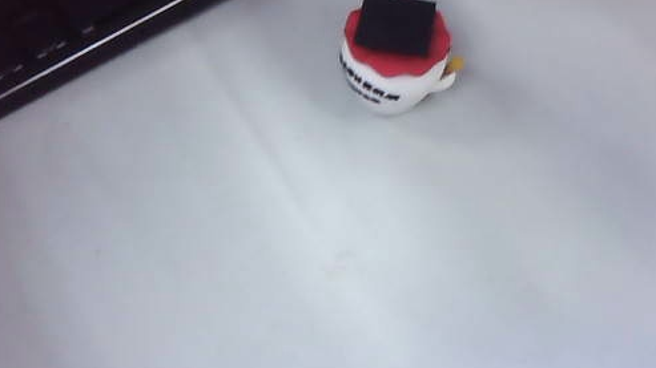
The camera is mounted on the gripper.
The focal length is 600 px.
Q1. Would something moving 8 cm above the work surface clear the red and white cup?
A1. Yes

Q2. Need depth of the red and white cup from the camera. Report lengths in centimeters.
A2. Estimated at 28.8 cm.

